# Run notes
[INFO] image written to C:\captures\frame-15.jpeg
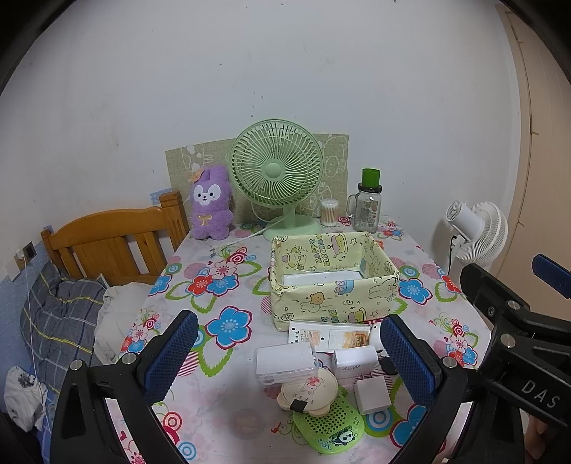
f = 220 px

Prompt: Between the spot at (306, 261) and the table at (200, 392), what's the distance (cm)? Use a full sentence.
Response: The direct distance between the spot at (306, 261) and the table at (200, 392) works out to 31 centimetres.

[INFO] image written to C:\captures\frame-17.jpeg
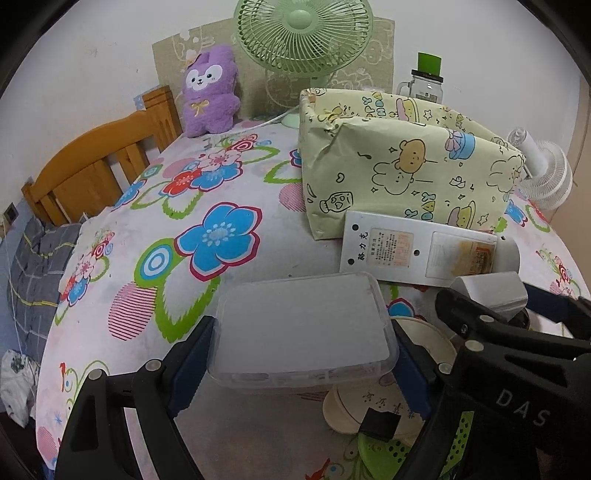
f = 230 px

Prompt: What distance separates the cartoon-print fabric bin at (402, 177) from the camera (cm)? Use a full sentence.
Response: The distance from the camera to the cartoon-print fabric bin at (402, 177) is 13 centimetres.

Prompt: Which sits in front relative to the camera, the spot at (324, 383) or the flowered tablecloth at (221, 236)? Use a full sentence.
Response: Weighing the spot at (324, 383) against the flowered tablecloth at (221, 236) for camera distance, the nearer is the spot at (324, 383).

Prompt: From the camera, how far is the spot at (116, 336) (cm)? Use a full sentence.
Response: By my estimate, the spot at (116, 336) is 13 centimetres from the camera.

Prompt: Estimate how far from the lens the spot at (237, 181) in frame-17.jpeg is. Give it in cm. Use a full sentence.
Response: By my estimate, the spot at (237, 181) in frame-17.jpeg is 26 centimetres from the camera.

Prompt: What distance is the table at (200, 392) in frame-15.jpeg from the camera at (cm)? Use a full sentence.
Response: The z-distance from the camera to the table at (200, 392) in frame-15.jpeg is 25 centimetres.

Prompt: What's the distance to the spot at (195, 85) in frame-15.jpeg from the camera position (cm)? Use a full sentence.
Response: The camera's distance to the spot at (195, 85) in frame-15.jpeg comes out to 49 centimetres.

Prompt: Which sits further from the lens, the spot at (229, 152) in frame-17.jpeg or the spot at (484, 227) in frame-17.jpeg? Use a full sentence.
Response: Of the spot at (484, 227) in frame-17.jpeg and the spot at (229, 152) in frame-17.jpeg, the camera is farther from the spot at (229, 152) in frame-17.jpeg.

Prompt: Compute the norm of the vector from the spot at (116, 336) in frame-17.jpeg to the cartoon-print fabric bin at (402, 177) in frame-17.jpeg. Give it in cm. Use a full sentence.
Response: The cartoon-print fabric bin at (402, 177) in frame-17.jpeg lies at a distance from the spot at (116, 336) in frame-17.jpeg of about 24 centimetres.

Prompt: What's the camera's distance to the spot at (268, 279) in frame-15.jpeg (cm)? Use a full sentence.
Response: The camera sees the spot at (268, 279) in frame-15.jpeg at a depth of 47 centimetres.

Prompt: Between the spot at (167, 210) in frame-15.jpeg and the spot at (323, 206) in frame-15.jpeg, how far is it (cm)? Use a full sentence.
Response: Taking depth into account, the spot at (323, 206) in frame-15.jpeg and the spot at (167, 210) in frame-15.jpeg are 51 centimetres apart.

